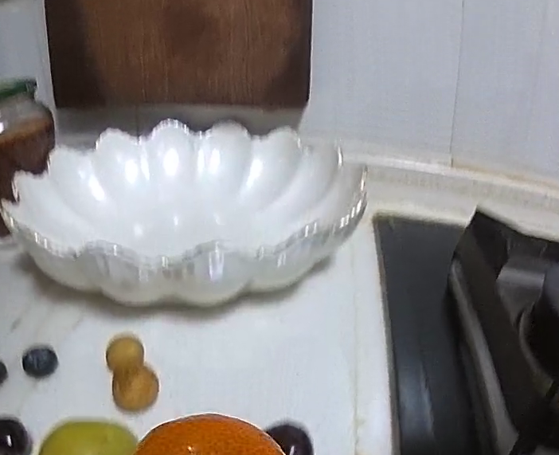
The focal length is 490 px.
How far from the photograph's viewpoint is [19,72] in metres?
0.508

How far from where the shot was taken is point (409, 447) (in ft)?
0.745

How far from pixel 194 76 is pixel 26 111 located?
16.2 centimetres

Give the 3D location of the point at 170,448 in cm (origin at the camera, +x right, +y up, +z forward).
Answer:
(-2.4, -4.9, 10.0)

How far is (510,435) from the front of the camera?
0.216m

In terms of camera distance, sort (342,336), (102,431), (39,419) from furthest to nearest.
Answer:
(342,336) → (39,419) → (102,431)

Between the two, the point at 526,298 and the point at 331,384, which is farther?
the point at 526,298

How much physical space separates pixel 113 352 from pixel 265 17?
1.088 ft

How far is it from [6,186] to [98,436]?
31.2cm

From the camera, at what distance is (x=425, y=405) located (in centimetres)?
25.6

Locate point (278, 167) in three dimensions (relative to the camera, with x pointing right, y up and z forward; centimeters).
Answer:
(0.0, 5.9, 48.3)

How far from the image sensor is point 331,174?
43.4 cm

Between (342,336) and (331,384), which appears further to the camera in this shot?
(342,336)

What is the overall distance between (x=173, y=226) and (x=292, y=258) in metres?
0.170

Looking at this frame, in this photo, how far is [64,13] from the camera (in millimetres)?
447

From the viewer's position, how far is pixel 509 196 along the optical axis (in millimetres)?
500

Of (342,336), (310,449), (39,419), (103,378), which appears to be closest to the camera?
(310,449)

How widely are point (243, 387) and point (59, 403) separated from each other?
0.107 m

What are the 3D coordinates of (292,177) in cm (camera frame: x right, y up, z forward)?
(1.3, 4.8, 47.1)

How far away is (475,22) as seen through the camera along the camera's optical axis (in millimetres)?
439

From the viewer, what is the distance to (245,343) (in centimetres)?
30.0

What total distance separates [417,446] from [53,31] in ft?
1.638

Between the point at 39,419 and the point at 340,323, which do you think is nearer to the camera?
the point at 39,419
